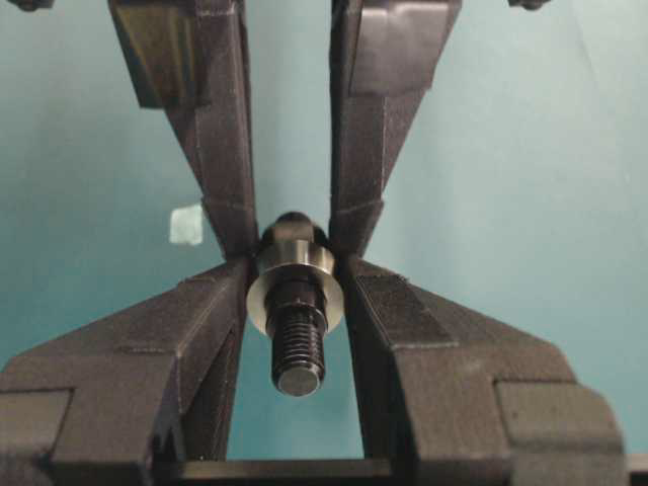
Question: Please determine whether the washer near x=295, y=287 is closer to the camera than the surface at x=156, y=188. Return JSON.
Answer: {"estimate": true}

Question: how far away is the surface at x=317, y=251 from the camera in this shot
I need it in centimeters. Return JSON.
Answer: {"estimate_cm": 15.0}

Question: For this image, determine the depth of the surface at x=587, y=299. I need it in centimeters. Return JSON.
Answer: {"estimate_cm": 25.2}

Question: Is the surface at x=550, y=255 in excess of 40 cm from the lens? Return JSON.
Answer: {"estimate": false}

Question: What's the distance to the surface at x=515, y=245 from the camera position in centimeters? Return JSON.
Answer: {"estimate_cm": 26.1}

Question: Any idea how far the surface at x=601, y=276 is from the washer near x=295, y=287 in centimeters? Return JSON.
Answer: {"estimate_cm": 16.5}

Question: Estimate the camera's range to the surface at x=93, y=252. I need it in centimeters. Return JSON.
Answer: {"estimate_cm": 23.4}

